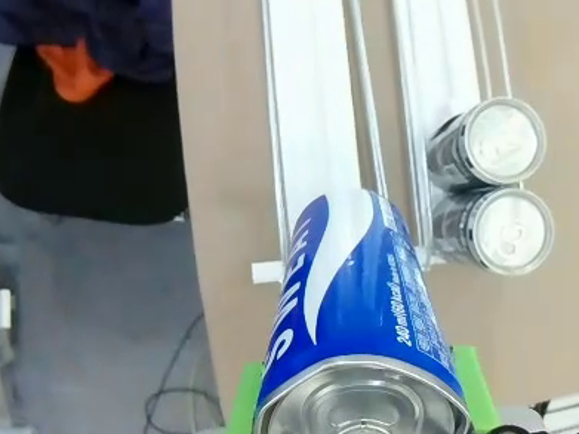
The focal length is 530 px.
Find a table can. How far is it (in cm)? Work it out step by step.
Position in the image: (496, 228)
Endpoints: (493, 188), (493, 271)
Apparent size = 271 - 188 = 83 px
Physical size ~ 5.2 cm
Depth = focal length * physical size / apparent size = 530 * 5.2 / 83 = 33.2 cm
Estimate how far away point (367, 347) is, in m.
0.117
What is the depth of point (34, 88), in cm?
91.8
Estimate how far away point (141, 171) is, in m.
0.950
